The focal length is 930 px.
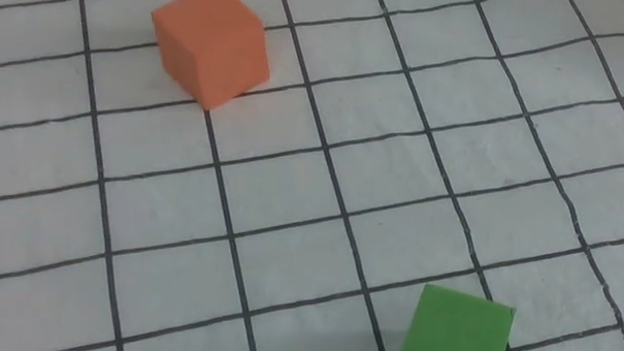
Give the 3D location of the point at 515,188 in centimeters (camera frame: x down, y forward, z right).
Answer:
(0.6, 43.5, 9.6)

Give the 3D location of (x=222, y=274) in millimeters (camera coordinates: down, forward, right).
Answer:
(43, 406, -38)

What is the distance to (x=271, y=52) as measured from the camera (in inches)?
19.42

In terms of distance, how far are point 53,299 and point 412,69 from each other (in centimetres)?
21.2

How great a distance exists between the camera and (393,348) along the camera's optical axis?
0.380m

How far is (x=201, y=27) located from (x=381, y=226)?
0.126 m

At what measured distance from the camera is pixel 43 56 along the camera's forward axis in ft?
1.618

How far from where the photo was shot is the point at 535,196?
1.417 feet

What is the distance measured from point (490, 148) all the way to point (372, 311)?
0.112 metres

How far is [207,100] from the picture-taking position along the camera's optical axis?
464 mm

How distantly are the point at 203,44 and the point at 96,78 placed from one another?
0.069m

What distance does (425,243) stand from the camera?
16.34 inches

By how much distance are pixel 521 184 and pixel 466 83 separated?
72mm

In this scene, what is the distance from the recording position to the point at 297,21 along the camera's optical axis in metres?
0.511

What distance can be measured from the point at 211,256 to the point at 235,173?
4.8cm

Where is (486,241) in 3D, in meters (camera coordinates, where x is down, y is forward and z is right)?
(0.029, 0.415, 0.079)

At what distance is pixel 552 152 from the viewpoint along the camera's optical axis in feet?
1.478

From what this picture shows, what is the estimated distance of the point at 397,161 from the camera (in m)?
0.448
